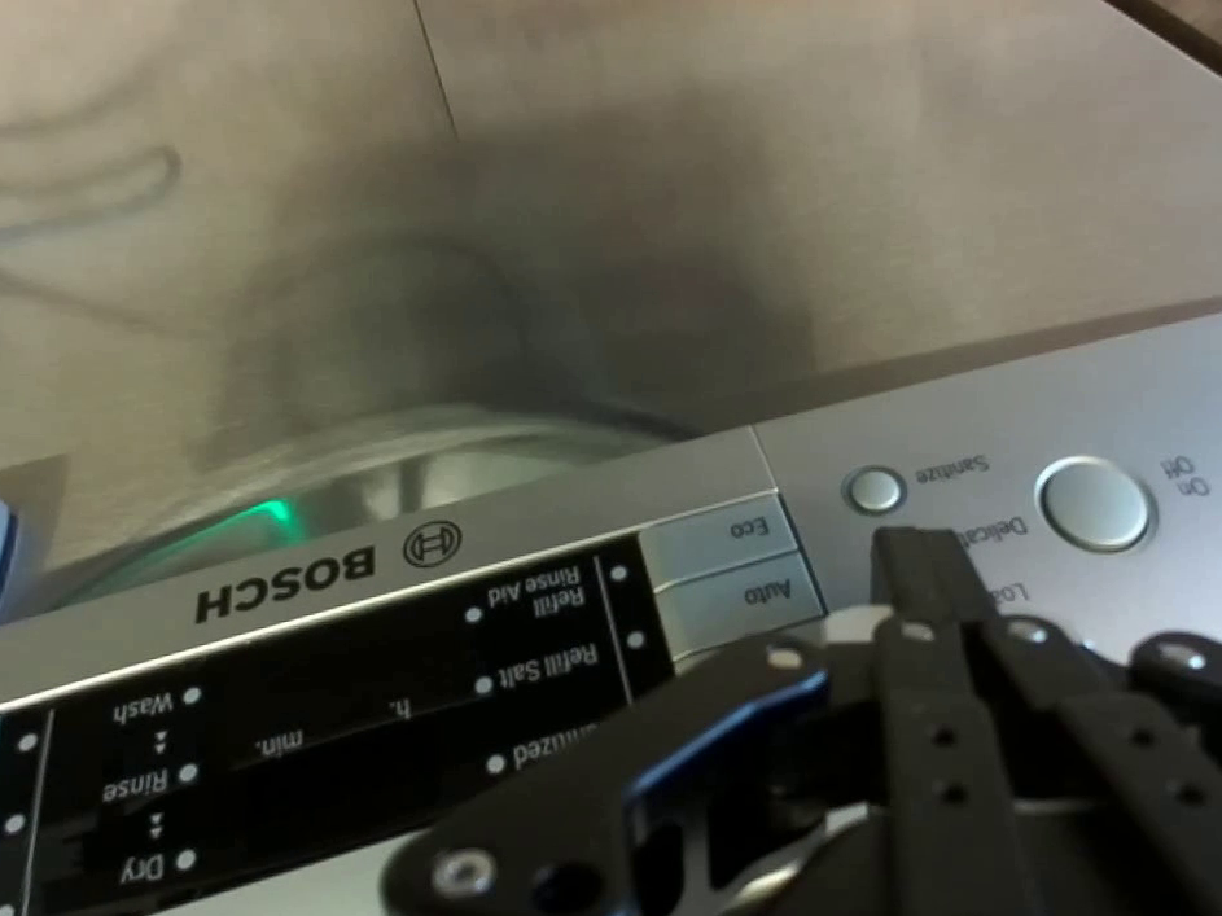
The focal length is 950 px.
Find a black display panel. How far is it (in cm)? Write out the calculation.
Pixel: (342, 724)
Edge pixels: (38, 827), (665, 644)
Size in the image = √((665 - 38)² + (827 - 644)²) = 653 px
Physical size ≈ 11.0 cm
Depth = focal length · physical size / size in the image = 950 · 11.0 / 653 = 16.0 cm
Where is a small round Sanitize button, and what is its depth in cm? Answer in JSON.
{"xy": [876, 491], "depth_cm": 19.3}
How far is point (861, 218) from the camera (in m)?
0.28
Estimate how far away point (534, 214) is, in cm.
30.6
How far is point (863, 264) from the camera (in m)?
0.27
